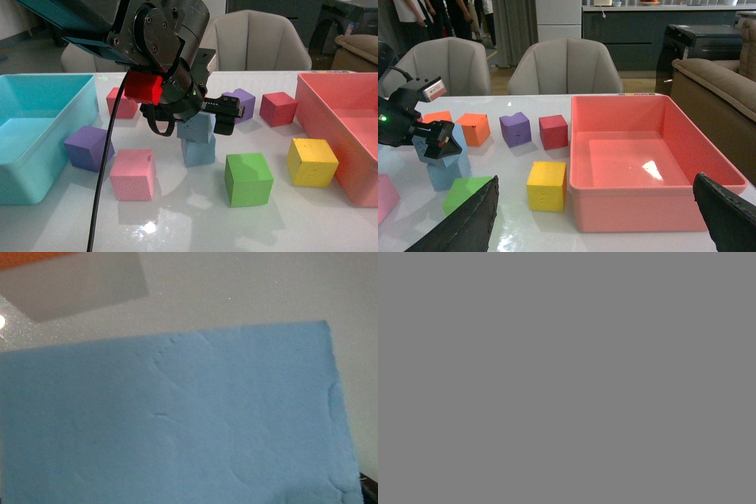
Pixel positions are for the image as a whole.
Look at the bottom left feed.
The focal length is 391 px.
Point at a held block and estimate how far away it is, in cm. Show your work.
Location: (181, 477)
Edge pixels: (1, 489), (358, 466)
Apparent size = sqrt((358 - 1)**2 + (489 - 466)**2) = 358 px
Real size ~ 6.1 cm
Distance from the camera = focal length * real size / apparent size = 391 * 6.1 / 358 = 6.7 cm
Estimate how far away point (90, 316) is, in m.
0.200
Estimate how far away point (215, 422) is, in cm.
6.6
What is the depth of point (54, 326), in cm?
19.9
